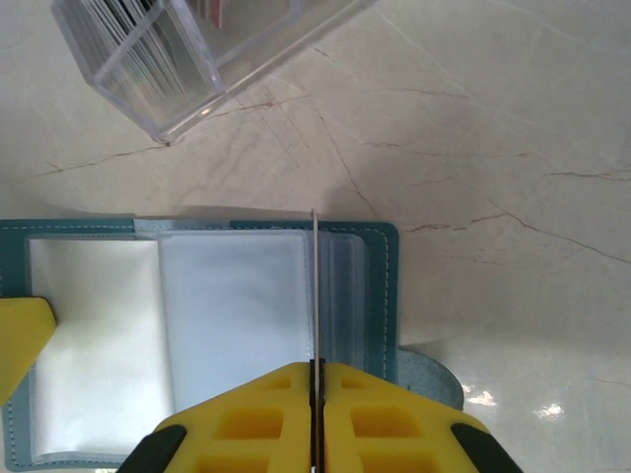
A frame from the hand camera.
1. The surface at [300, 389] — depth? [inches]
about 2.9 in
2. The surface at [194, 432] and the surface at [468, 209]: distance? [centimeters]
about 9.5 cm
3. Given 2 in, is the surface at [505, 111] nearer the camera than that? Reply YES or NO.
NO
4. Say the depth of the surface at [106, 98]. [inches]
about 4.1 in
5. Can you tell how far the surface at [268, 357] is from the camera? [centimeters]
about 13.8 cm
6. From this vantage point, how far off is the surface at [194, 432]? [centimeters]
about 6.1 cm
